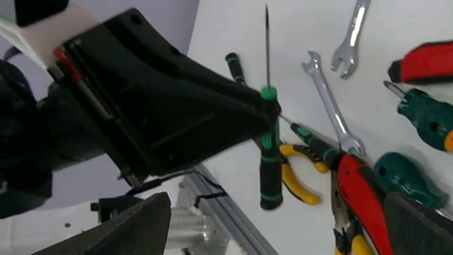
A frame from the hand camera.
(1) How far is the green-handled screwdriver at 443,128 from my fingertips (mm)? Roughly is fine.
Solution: 168 mm
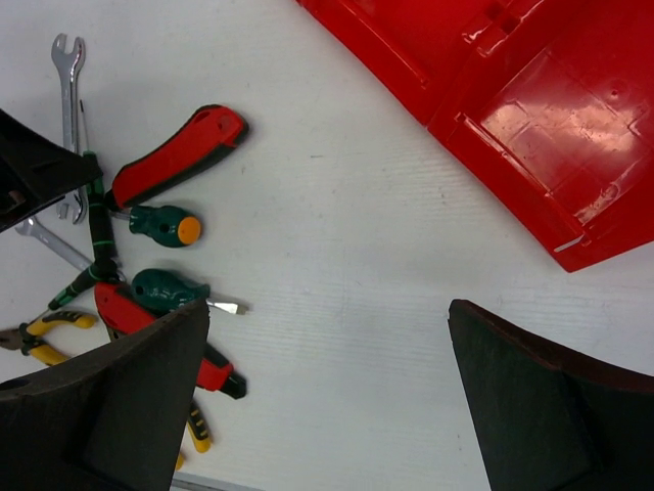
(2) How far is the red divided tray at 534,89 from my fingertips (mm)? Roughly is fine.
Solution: 198 mm
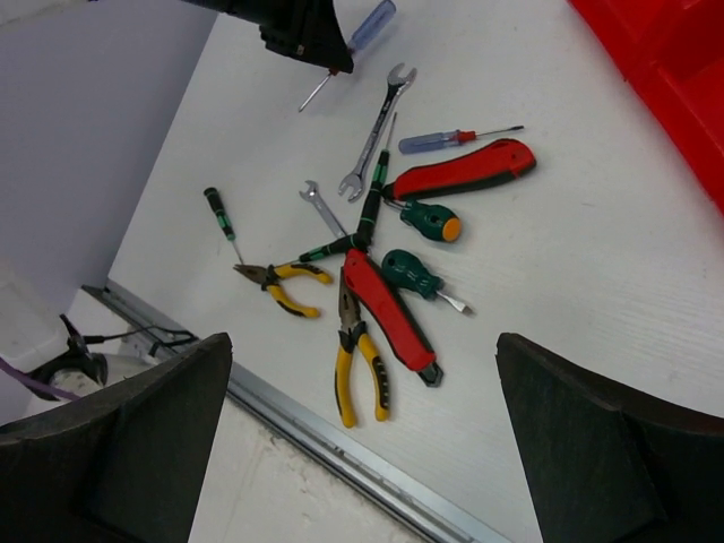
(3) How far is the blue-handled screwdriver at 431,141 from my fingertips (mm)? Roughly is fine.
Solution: 348 mm
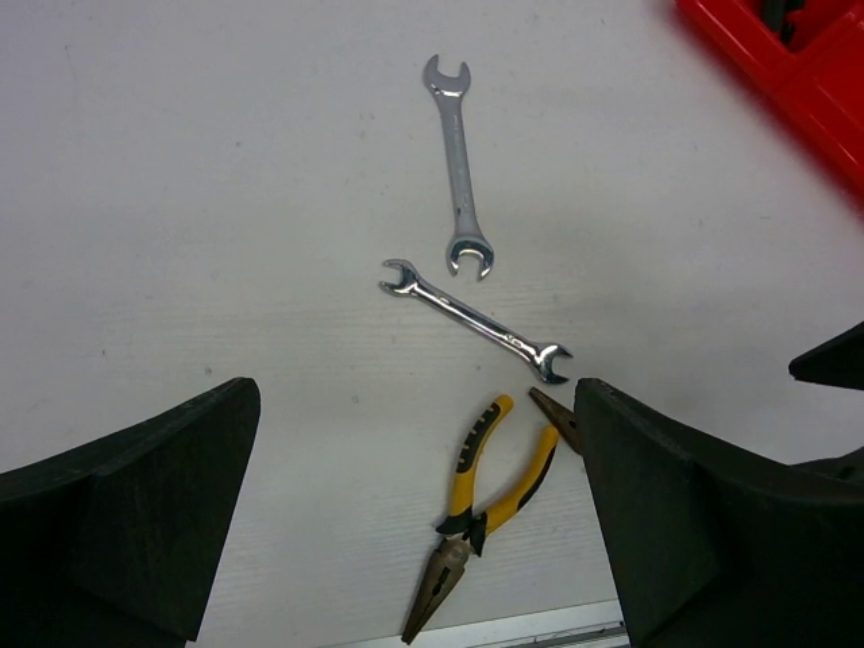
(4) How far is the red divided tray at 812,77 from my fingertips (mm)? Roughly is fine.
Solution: 445 mm
